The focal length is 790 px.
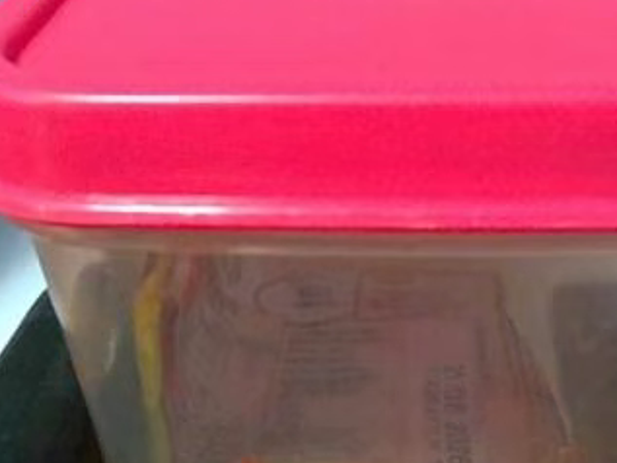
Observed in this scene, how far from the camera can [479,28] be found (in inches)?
2.41

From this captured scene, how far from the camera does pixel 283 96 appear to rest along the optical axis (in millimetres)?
51

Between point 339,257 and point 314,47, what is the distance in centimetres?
1.6

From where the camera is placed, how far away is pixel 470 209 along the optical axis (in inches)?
2.08

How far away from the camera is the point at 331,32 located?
2.41 inches

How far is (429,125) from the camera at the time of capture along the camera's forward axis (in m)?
0.051

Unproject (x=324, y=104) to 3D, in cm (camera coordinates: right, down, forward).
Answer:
(0.1, -0.8, 5.0)

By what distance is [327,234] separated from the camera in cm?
5.4

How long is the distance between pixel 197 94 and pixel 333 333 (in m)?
0.022

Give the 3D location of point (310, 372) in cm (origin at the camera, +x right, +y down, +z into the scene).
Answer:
(0.0, 1.1, 6.4)

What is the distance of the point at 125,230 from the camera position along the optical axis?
54mm

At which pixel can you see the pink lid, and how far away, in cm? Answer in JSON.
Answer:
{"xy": [407, 22], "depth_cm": 6.2}

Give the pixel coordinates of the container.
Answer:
[411, 253]

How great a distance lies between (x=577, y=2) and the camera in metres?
0.065
